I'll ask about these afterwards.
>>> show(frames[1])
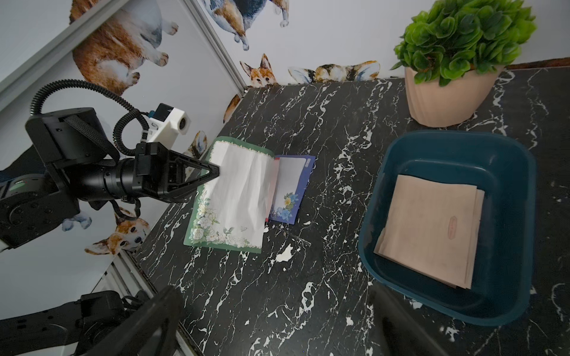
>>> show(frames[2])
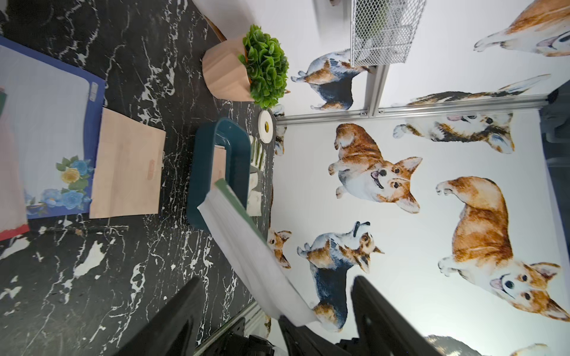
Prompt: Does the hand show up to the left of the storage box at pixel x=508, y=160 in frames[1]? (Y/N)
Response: Y

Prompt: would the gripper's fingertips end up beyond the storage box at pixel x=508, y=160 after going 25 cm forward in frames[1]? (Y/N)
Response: Y

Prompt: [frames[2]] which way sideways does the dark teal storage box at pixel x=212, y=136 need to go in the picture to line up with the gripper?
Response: right

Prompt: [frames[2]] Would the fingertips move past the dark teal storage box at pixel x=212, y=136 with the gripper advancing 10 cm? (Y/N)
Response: N

